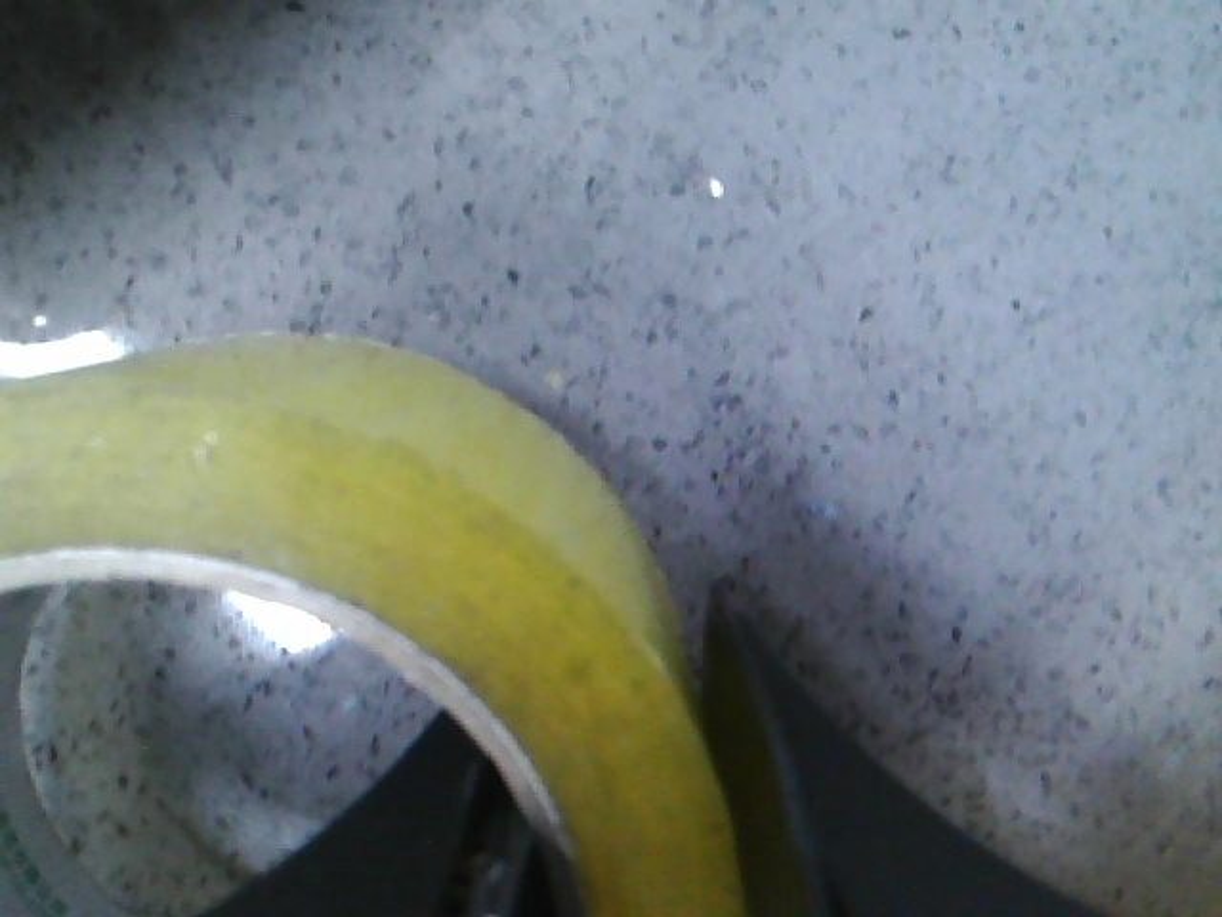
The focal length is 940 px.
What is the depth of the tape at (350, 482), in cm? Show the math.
Real span ≈ 6.2 cm
Edges: (43, 378), (701, 740)
Span in the image = sqrt((701 - 43)^2 + (740 - 378)^2) = 751 px
Distance from the camera = focal length * real span / span in the image = 940 * 6.2 / 751 = 7.8 cm
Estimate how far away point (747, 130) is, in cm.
17.5
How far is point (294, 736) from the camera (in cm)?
15.9
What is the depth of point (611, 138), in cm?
17.2
